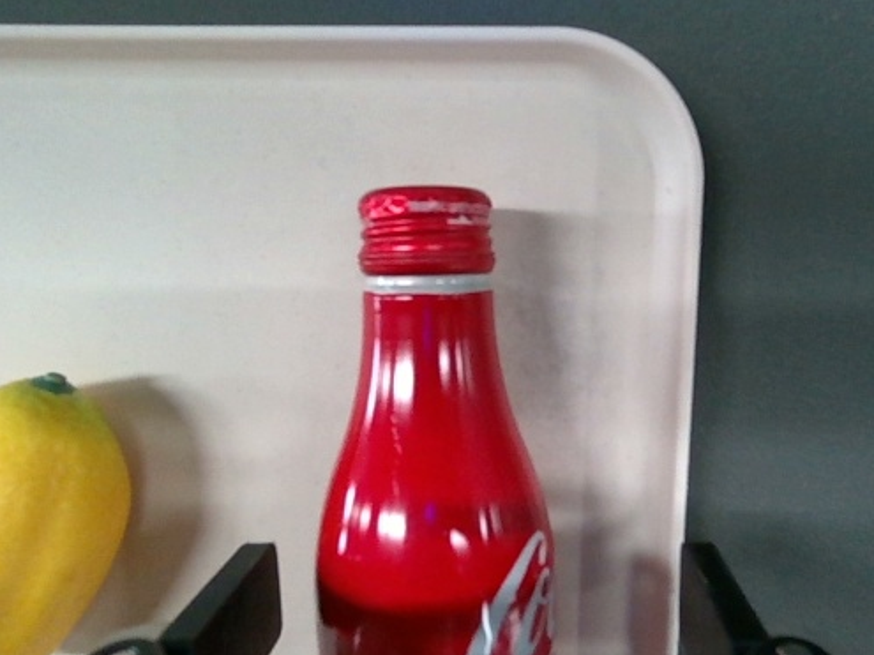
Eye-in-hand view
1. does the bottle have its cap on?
yes, there's a cap on top of it.
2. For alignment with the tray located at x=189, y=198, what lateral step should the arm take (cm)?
left 7.5 centimeters
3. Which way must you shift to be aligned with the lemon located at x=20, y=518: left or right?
left
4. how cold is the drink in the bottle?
i can't tell its temperature from a photo.
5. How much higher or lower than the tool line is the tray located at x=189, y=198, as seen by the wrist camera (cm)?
up 8.2 centimeters
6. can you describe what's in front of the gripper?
a shiny red bottle with white script lettering is on a pale tray, with a yellow lemon-like fruit partly in view on the left. the tray sits on a dark grey-green surface, and two black gripper fingers show at the bottom of the photo.
